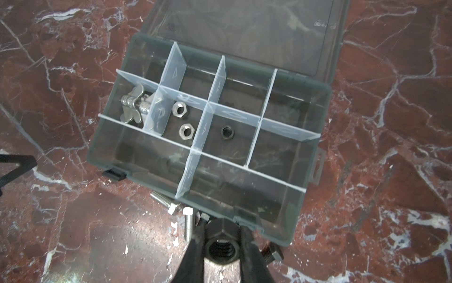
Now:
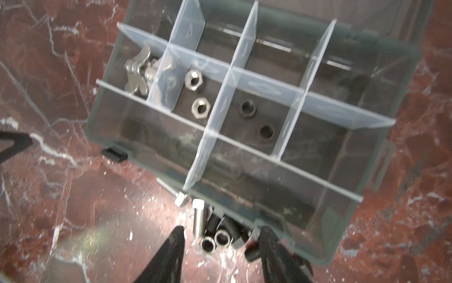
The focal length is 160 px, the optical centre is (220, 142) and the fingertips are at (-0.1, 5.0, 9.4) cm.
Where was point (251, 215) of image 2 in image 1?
[231, 215]
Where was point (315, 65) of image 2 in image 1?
[266, 99]
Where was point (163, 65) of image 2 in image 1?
[155, 100]
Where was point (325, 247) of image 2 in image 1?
[287, 233]
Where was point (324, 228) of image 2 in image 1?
[287, 219]
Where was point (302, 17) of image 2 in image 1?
[256, 65]
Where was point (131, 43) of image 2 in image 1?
[126, 82]
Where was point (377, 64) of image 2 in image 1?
[312, 95]
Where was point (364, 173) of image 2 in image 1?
[306, 172]
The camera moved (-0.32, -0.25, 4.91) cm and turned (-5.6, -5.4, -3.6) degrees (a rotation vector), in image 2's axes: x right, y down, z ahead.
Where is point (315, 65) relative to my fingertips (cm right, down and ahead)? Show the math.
In image 1: (266, 99)
Lens distortion: small
Corrected for the turn = (266, 99) rotated by (5.6, 5.4, 3.6) degrees = (288, 84)
Shift in x = 288 - 315 = -27 px
Pixels from centre = 288 - 220 = 68 px
Depth = (focal length × move right - pixels from centre × move ahead) / shift = (160 × (-0.32) - 68 × 4.91) / (-27) = (-51.2 - 333.88) / (-27) = -385.08 / (-27) = 14.3 cm
Right of the camera ≈ 8.5 cm
Down from the camera ≈ -6.4 cm
Offset = (right, down, depth) - fingertips = (8.5, -6.4, 14.3) - (-0.1, 5.0, 9.4) = (8.6, -11.4, 4.9) cm
If I closed now, would that point be between the fingertips? no
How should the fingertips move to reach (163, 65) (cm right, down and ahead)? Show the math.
In image 1: (155, 100)
Lens distortion: small, but non-square pixels can throw off triangulation
Depth ≈ 17.2 cm
Right of the camera ≈ -6.2 cm
Down from the camera ≈ -7.8 cm
Offset = (right, down, depth) - fingertips = (-6.2, -7.8, 17.2) - (-0.1, 5.0, 9.4) = (-6.1, -12.8, 7.8) cm
If I closed now, would that point be between the fingertips? no
